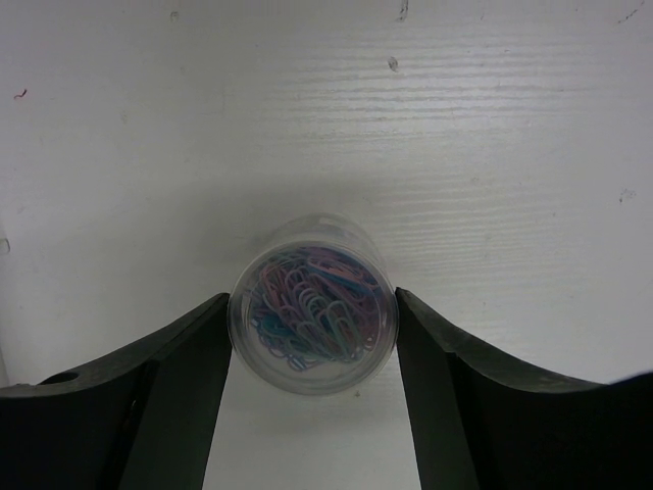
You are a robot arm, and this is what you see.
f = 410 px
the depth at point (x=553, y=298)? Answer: 19.1 cm
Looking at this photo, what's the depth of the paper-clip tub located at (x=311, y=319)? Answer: 14.9 cm
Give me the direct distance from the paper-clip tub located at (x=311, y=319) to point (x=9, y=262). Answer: 15.8 cm
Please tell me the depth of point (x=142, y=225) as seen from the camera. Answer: 18.9 cm
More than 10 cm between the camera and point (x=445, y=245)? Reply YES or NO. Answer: YES
